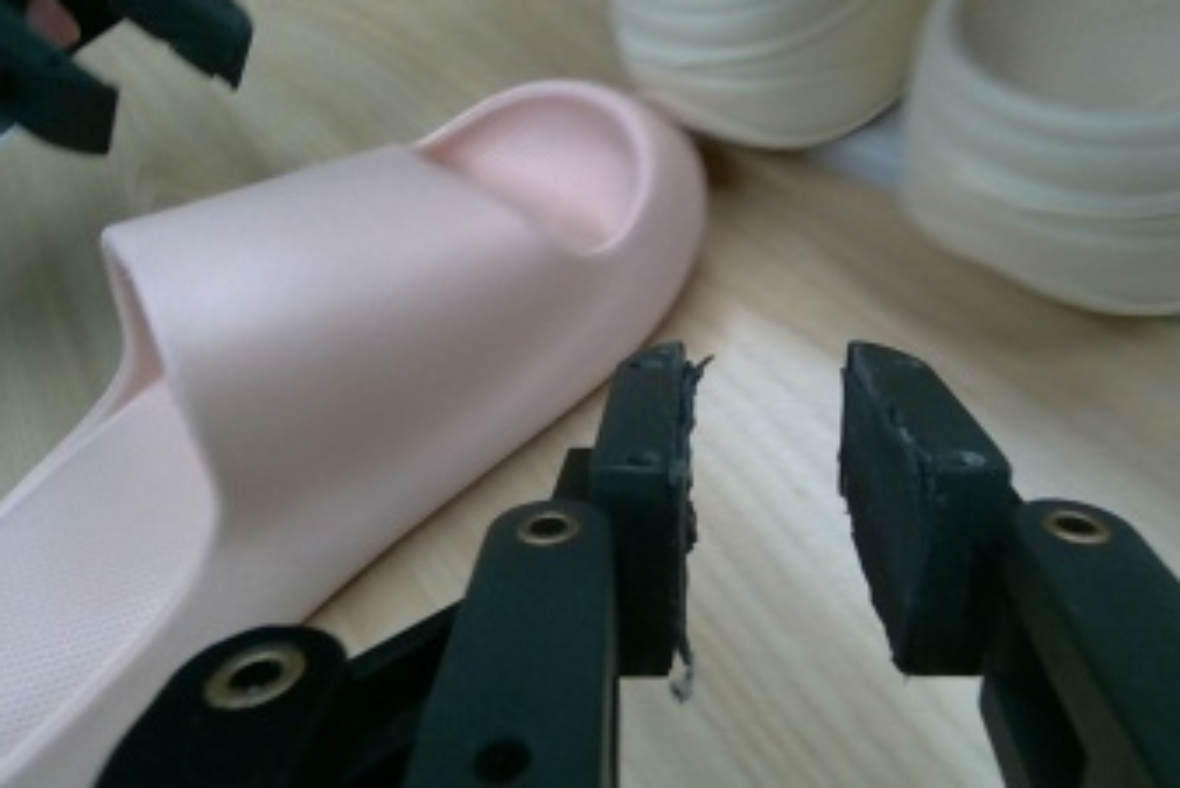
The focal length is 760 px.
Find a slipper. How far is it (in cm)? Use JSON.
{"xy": [383, 306], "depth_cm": 15.9}
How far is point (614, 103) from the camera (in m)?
0.203
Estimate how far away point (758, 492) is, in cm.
18.4
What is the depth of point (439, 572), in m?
0.195
